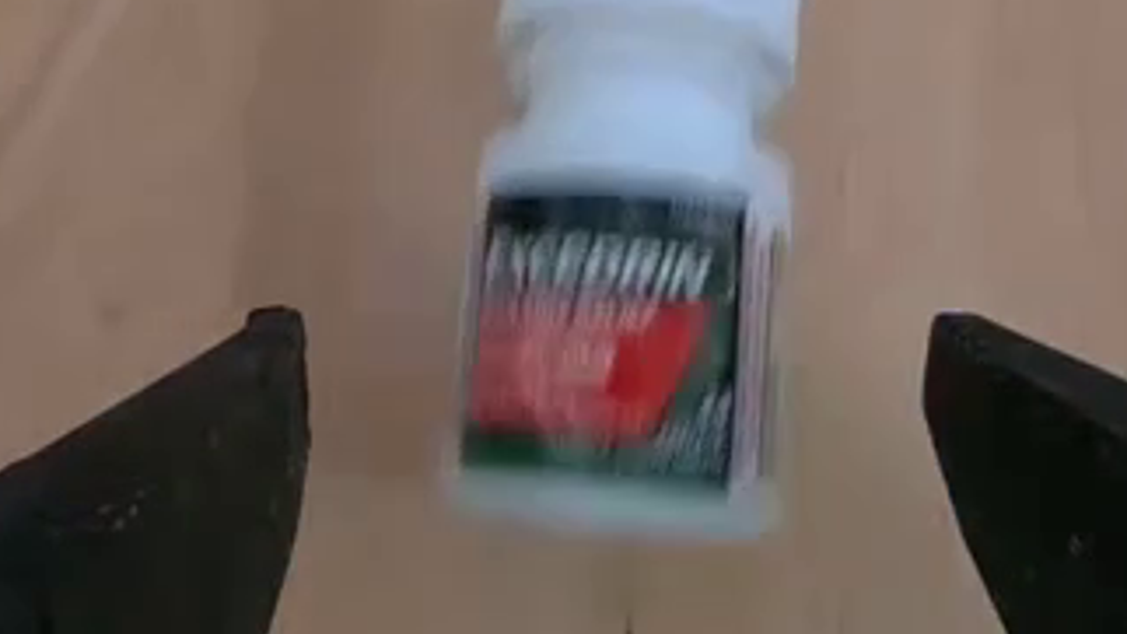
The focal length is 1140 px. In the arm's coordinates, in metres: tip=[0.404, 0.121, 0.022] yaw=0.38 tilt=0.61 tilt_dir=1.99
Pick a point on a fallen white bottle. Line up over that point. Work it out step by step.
Fallen white bottle: pixel (628, 197)
Going straight down, the gripper lands at: (638, 351)
Gap right in the image ≈ -0.001 m
Gap up in the image ≈ 0.013 m
Image right, in the arm's axes = (cos(yaw), sin(yaw)) = (cos(0.38), sin(0.38)) = (0.929, 0.371)
Image up, in the arm's axes = (-sin(yaw), cos(yaw)) = (-0.371, 0.929)
Move = gap right × image right + gap up × image up = -0.001 × (0.929, 0.371) + 0.013 × (-0.371, 0.929) = (-0.006, 0.012) m
Target = tip + move = (0.404, 0.121) + (-0.006, 0.012) = (0.398, 0.133) m
Distance to move = √((-0.006)² + 0.012²) = 0.013 m
Lined up already (within 0.02 m)? 0.013 < 0.02, so yes
